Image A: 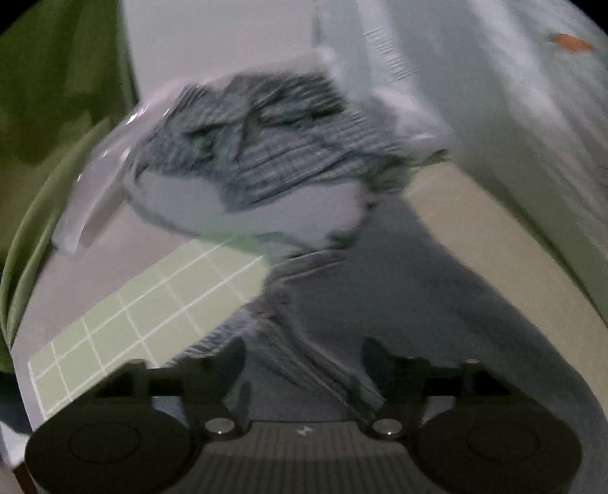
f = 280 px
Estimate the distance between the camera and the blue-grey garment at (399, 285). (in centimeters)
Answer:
25 centimeters
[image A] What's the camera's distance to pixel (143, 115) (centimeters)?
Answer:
30 centimeters
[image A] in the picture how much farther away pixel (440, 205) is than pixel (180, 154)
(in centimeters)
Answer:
7 centimeters
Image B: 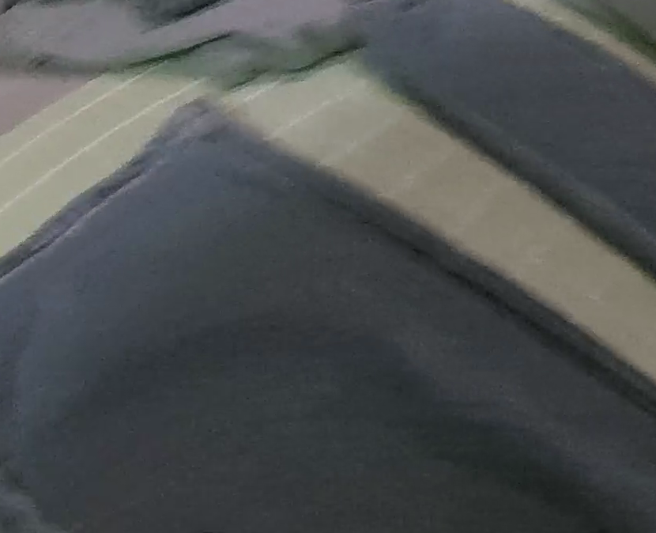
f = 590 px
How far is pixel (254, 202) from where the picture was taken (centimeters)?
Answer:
28 centimeters
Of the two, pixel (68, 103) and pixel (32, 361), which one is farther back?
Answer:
Pixel (68, 103)
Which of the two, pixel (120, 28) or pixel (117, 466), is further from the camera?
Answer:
Pixel (120, 28)
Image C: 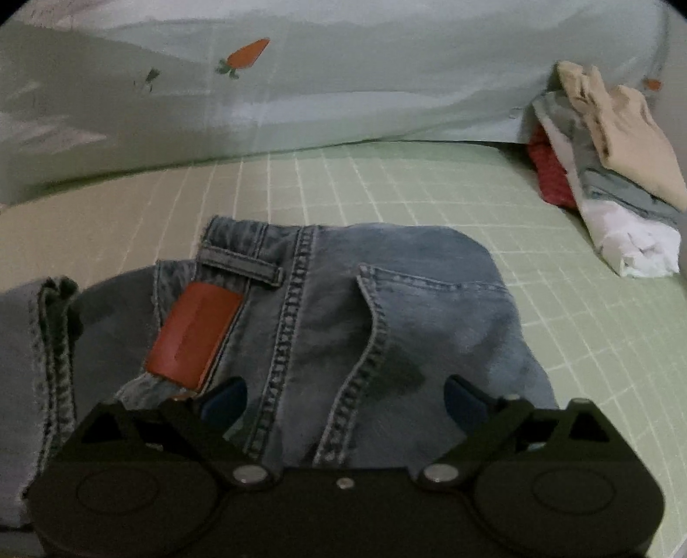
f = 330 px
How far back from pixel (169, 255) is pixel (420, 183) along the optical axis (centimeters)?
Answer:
12 centimeters
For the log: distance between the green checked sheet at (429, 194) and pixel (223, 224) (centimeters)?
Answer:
27 centimeters
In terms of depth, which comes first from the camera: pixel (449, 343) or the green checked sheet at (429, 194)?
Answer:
Pixel (449, 343)
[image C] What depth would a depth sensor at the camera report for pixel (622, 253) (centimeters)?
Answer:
30 centimeters
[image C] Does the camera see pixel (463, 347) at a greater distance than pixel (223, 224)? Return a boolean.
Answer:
False
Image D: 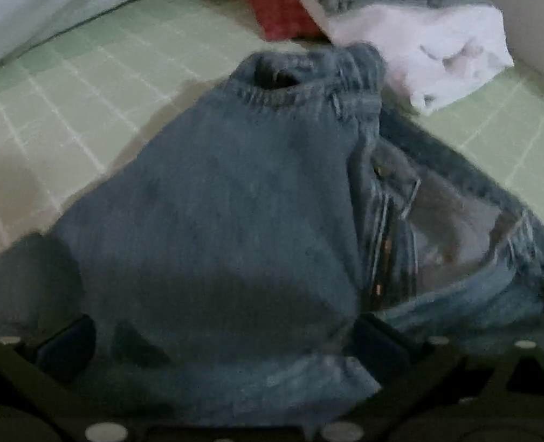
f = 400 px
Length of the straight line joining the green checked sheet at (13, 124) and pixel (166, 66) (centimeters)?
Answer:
14 centimeters
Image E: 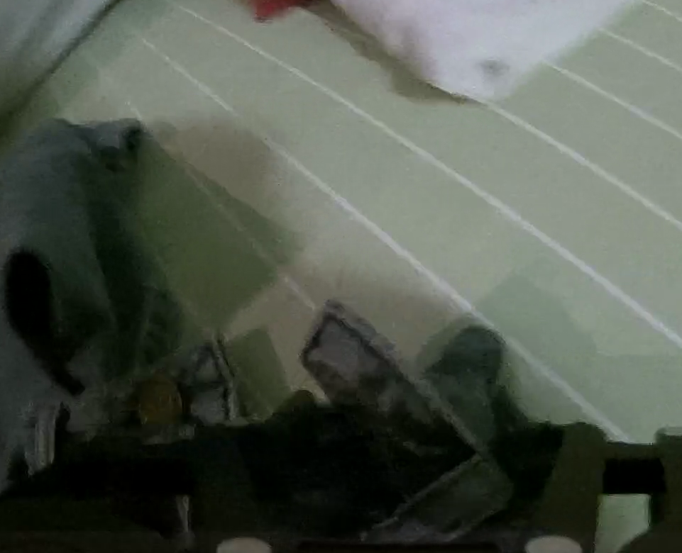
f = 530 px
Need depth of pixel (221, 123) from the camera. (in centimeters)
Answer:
26 centimeters
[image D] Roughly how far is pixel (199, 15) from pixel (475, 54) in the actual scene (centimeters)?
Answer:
29 centimeters
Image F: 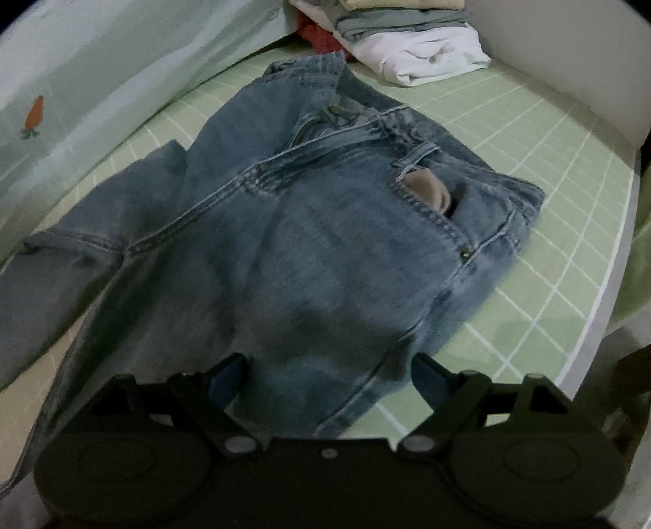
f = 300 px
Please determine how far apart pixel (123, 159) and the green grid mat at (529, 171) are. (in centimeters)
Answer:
53 centimeters
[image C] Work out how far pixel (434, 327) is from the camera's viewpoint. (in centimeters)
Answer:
17 centimeters
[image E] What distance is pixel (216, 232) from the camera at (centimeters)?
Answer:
23 centimeters
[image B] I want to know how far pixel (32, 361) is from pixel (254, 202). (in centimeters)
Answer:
13 centimeters
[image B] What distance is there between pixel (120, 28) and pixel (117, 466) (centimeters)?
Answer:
29 centimeters
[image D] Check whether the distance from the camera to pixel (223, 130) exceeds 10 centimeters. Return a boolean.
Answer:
True
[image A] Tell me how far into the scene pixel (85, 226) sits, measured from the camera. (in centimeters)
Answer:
26 centimeters
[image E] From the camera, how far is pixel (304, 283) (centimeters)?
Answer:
20 centimeters
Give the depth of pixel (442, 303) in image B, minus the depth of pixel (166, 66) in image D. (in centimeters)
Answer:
-7 centimeters
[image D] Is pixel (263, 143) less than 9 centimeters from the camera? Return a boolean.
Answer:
False
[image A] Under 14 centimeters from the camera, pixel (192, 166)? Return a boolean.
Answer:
False
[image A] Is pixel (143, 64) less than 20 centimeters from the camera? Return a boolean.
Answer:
False
